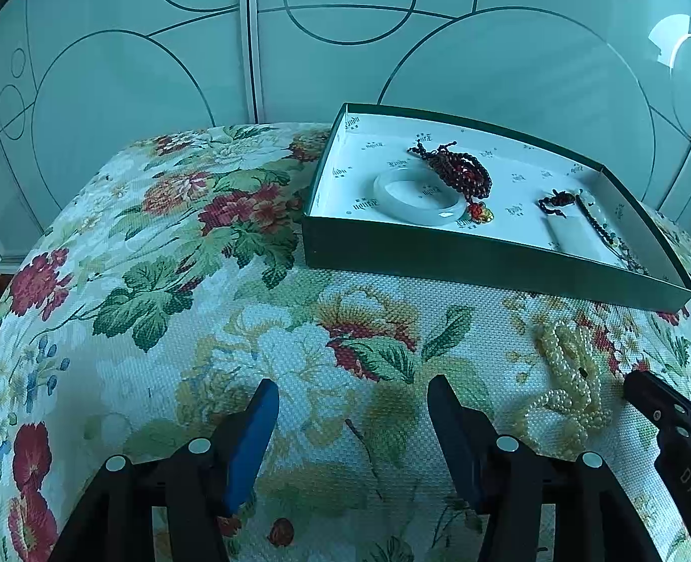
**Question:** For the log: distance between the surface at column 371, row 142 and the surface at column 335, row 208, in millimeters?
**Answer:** 128 mm

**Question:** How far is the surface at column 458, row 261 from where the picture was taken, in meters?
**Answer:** 0.156 m

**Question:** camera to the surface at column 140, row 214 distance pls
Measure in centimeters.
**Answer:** 21.6 cm

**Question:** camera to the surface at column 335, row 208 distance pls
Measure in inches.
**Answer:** 8.3 in

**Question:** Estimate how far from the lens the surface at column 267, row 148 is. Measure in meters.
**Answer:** 0.285 m

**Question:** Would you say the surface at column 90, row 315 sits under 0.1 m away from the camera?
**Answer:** No

